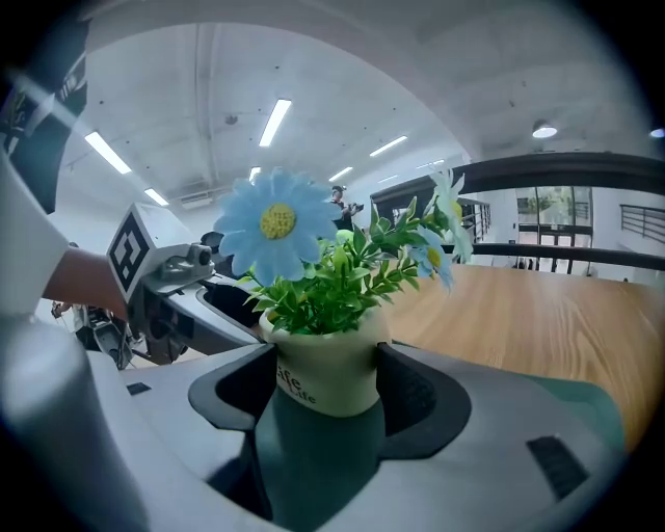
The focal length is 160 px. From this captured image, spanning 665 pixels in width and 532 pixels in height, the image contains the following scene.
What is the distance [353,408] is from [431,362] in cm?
8.0

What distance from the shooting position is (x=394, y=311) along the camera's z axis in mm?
239

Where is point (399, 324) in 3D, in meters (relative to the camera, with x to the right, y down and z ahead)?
(0.097, 0.080, 0.202)

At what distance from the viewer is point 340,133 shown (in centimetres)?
357.1

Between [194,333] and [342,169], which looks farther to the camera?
[342,169]

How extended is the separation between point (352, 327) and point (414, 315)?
16.1 cm

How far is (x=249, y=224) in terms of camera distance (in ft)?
0.291

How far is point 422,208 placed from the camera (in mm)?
473

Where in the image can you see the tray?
[311,457]

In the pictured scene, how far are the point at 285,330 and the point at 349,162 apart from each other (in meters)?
6.114

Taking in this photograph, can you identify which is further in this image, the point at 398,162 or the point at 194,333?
the point at 398,162

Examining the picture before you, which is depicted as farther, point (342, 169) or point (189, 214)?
point (342, 169)

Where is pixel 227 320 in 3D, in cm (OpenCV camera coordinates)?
(-8.2, 4.3, 11.0)

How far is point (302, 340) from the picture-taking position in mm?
96

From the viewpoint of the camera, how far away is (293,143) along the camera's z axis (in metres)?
3.638

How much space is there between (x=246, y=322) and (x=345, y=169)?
6.188m

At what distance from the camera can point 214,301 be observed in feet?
0.520

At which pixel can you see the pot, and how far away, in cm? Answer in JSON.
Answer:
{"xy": [326, 369], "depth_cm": 9.5}

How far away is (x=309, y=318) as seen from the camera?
0.103 m
